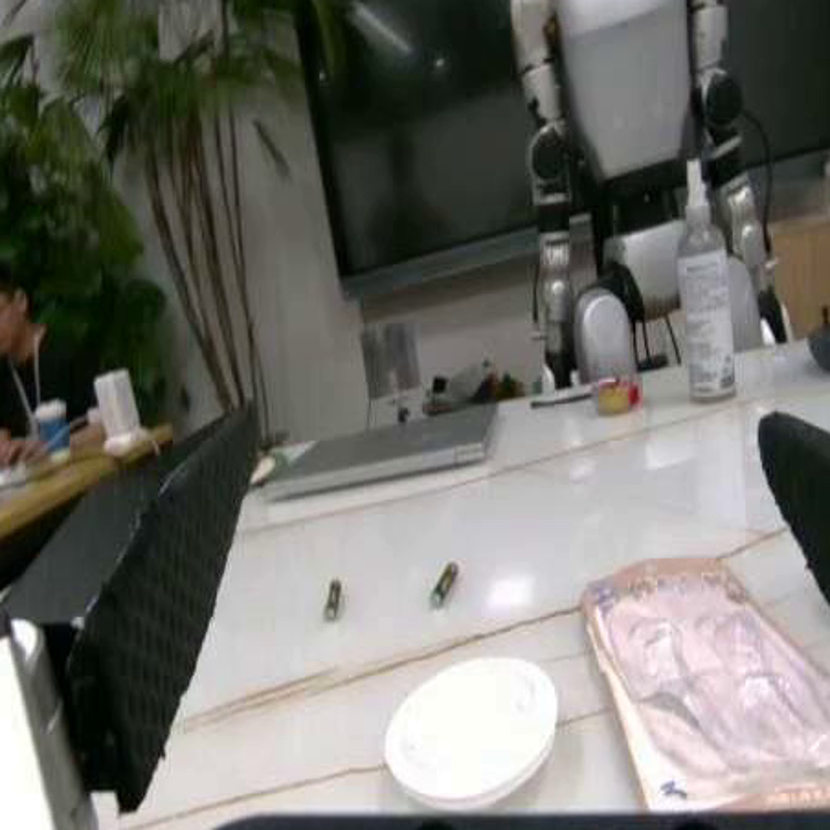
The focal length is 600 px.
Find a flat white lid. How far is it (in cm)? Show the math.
Position in the image: (474, 728)
Edges: (398, 781), (551, 684)
Apparent size = √((551 - 398)² + (781 - 684)²) = 181 px
Physical size ≈ 9.6 cm
Depth = focal length · physical size / apparent size = 600 · 9.6 / 181 = 31.8 cm
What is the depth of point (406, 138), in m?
2.395
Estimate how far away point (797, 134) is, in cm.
207.0
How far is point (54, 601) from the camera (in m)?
0.071
